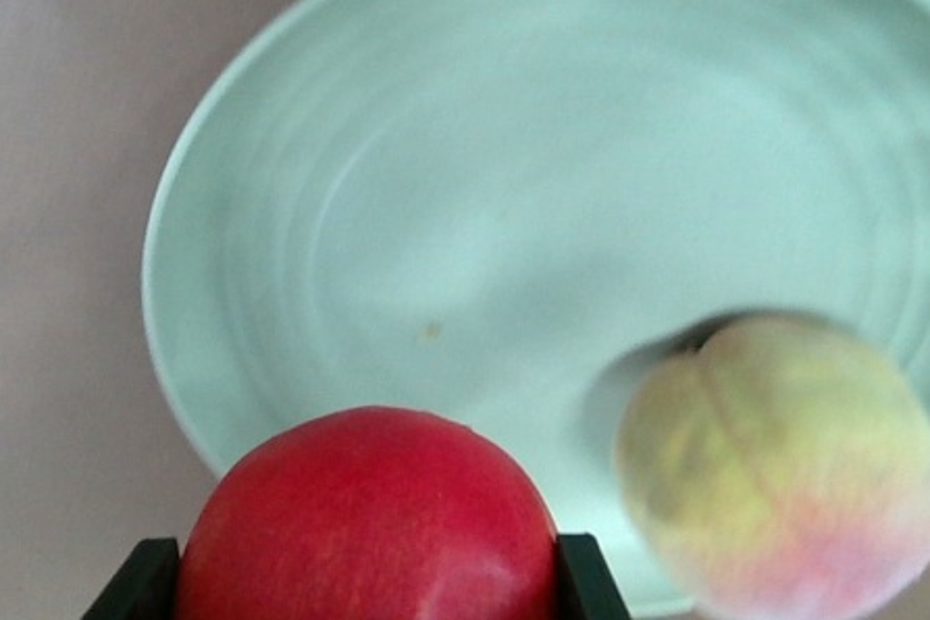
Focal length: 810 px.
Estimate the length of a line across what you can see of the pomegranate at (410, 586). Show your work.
True size ≈ 6.3 cm
Opposite edges: (179, 586), (554, 586)
Apparent size = 554 - 179 = 375 px
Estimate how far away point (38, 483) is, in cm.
30.0
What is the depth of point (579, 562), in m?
0.14
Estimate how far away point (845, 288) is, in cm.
21.5
